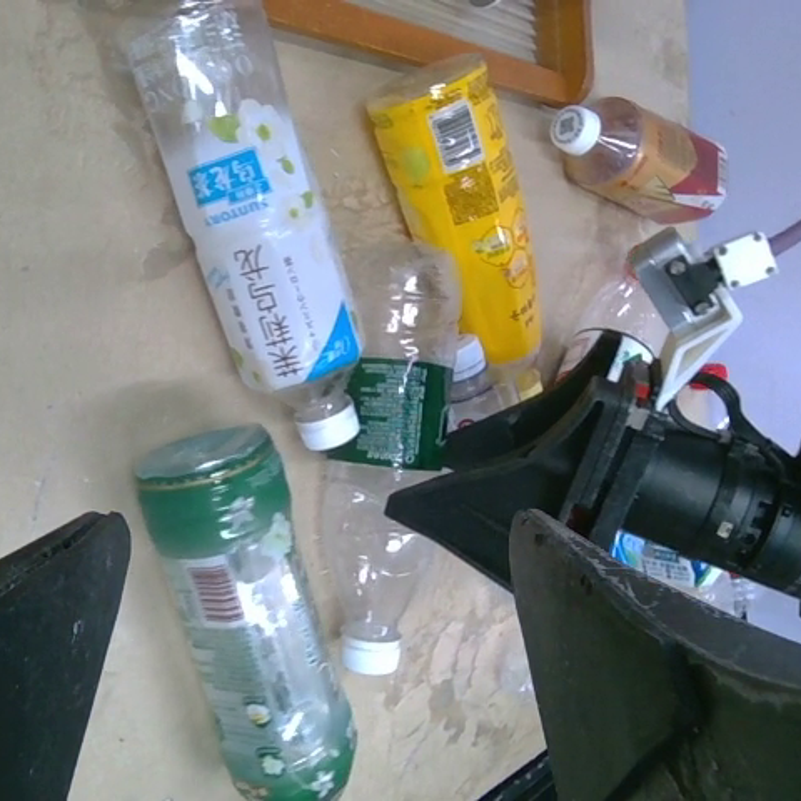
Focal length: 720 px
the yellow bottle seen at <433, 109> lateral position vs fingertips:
right by 0.049 metres
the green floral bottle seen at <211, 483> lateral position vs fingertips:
left by 0.050 metres
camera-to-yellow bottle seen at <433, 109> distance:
0.368 metres
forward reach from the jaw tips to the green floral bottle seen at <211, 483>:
0.090 metres
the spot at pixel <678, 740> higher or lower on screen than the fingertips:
lower
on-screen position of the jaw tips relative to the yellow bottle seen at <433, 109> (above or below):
below
